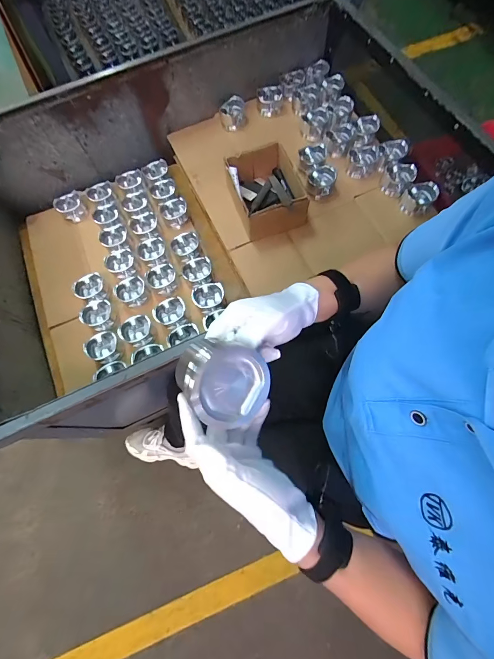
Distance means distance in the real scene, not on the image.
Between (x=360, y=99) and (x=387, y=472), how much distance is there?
178.8 centimetres

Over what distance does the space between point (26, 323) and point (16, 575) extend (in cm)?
85.8

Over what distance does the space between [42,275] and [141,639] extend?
110.3 cm

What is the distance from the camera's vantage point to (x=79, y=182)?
3.009 feet

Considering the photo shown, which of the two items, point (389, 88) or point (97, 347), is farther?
point (389, 88)

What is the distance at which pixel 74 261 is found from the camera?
83.7 cm

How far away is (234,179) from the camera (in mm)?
701

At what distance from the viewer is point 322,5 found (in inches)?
31.82

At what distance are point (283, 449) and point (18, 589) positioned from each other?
1115 mm

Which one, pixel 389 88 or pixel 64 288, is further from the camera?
pixel 389 88

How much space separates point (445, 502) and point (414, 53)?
2.219 m

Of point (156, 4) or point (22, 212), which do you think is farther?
point (156, 4)

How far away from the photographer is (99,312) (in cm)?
76.5

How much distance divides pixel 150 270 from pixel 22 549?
1024 mm

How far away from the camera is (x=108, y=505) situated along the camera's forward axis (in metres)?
1.066

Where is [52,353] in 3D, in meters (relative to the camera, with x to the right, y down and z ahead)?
(-0.495, 0.062, 0.784)

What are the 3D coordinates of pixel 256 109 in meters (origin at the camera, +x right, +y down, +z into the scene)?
(0.029, -0.643, 0.900)

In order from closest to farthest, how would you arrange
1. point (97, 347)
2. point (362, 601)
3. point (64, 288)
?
point (362, 601) < point (97, 347) < point (64, 288)

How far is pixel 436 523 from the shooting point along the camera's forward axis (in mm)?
227

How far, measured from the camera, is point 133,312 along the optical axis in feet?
2.563

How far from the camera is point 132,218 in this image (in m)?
0.842

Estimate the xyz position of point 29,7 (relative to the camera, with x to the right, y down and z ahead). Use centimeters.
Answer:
(-67.4, -99.8, 95.7)

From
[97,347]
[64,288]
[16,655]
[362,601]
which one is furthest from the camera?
[16,655]
